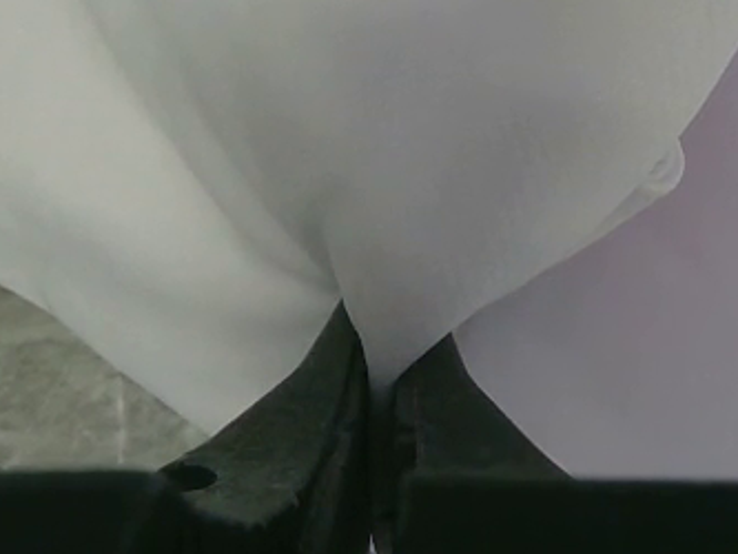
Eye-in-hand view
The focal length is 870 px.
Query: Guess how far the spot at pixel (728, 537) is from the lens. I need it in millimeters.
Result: 32 millimeters.
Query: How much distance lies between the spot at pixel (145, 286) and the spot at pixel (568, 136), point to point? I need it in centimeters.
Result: 10 centimeters.
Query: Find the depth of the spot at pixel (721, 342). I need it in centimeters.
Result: 37 centimeters.
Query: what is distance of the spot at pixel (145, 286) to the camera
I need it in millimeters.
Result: 199 millimeters.
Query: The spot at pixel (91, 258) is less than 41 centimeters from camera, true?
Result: Yes.
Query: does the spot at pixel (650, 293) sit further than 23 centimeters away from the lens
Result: Yes.
